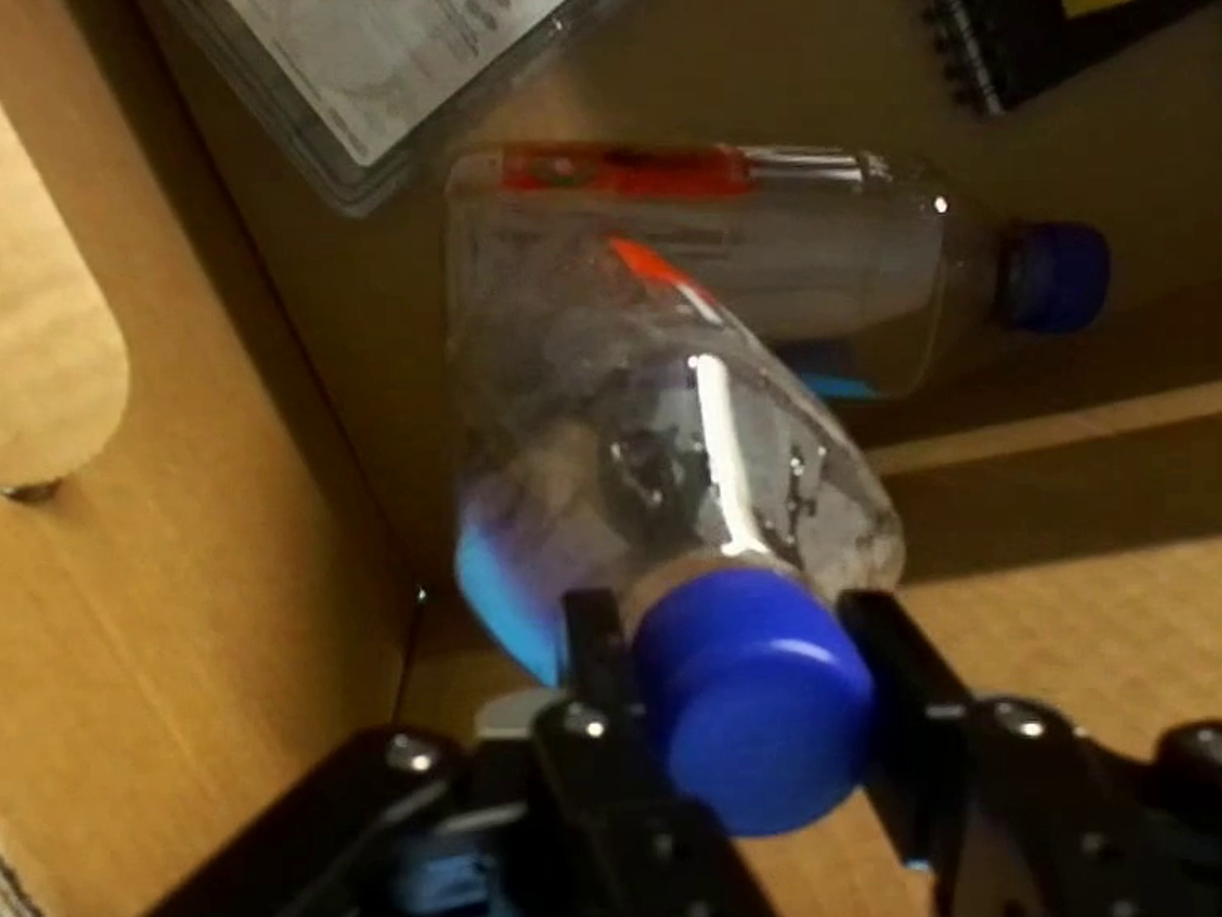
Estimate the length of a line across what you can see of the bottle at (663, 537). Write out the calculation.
Physical size ≈ 6.6 cm
Opposite edges: (532, 673), (806, 391)
Size in the image = √((806 − 532)² + (673 − 391)²) = 393 px
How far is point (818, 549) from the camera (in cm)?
18.1
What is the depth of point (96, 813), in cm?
16.0
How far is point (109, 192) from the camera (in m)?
0.266
